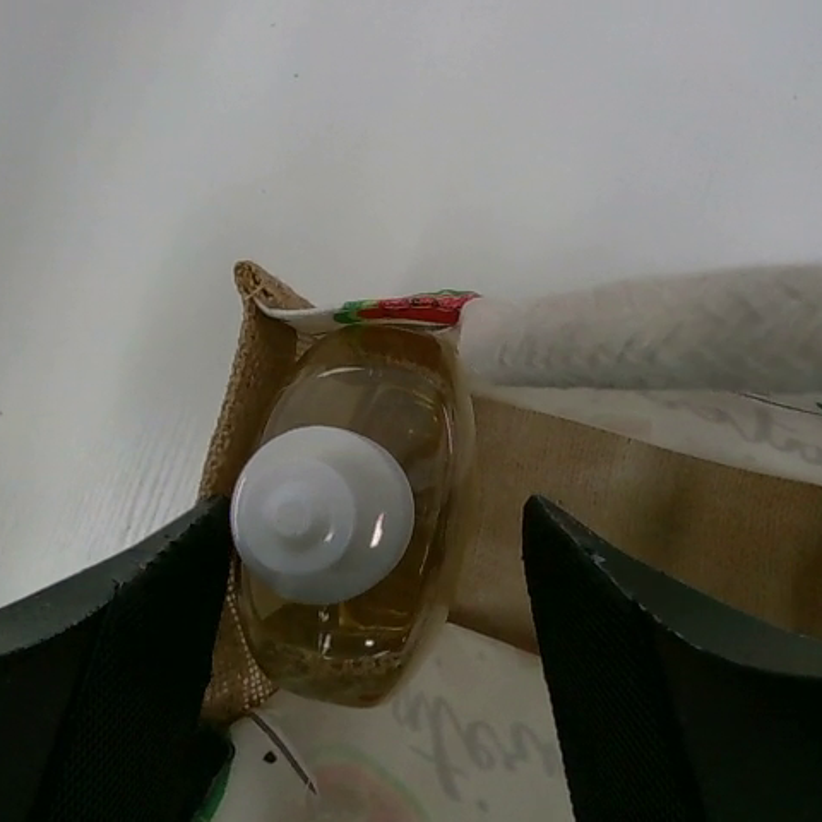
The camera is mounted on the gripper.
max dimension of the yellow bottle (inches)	3.3
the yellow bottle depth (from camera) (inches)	4.3
